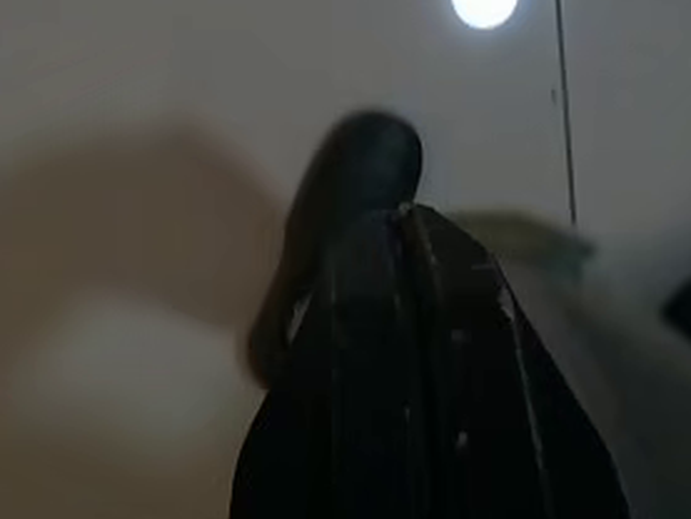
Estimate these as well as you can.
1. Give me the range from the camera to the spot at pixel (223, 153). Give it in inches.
Roughly 23.7 inches.
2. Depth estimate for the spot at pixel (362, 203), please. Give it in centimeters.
Depth: 60.6 centimeters.
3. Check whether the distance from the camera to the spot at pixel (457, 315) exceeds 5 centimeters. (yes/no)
yes
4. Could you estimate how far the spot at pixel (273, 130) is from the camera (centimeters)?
Looks like 60.5 centimeters.
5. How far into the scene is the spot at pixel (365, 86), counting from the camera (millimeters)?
Its depth is about 610 millimeters.
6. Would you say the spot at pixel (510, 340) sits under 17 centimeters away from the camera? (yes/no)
yes
